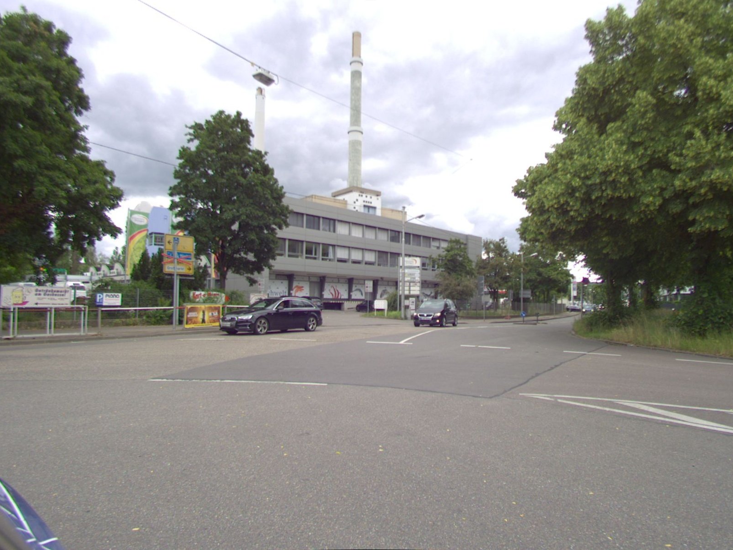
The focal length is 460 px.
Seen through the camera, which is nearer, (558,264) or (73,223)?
(73,223)

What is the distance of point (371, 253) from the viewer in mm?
61522

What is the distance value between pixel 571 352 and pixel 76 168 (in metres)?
19.5

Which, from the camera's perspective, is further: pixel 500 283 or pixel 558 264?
pixel 558 264

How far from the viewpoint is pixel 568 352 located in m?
13.1

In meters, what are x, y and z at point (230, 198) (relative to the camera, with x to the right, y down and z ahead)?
(-7.41, -4.05, 25.09)

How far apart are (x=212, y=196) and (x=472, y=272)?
32.3 meters

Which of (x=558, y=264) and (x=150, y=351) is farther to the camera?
(x=558, y=264)

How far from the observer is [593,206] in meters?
15.9

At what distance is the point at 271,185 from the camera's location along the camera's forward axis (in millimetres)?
25741

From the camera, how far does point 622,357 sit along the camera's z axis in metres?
11.9

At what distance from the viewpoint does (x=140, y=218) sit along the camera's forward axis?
1379 inches

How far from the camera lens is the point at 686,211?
608 inches

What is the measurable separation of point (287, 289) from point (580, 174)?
4236cm

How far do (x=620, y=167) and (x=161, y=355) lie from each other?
14.5 metres

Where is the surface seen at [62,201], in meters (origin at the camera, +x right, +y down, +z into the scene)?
(-11.14, -2.60, 16.89)

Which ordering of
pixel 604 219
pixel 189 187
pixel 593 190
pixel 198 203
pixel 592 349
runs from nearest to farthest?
pixel 592 349 < pixel 593 190 < pixel 604 219 < pixel 189 187 < pixel 198 203

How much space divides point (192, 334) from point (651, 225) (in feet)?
56.9

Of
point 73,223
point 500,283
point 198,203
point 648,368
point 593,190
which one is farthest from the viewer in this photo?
point 500,283

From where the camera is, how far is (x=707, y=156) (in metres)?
13.0

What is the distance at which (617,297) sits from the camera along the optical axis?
25.5 m

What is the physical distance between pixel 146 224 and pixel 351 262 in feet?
91.4

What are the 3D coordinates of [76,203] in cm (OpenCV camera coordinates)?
(-1165, -280, 1851)
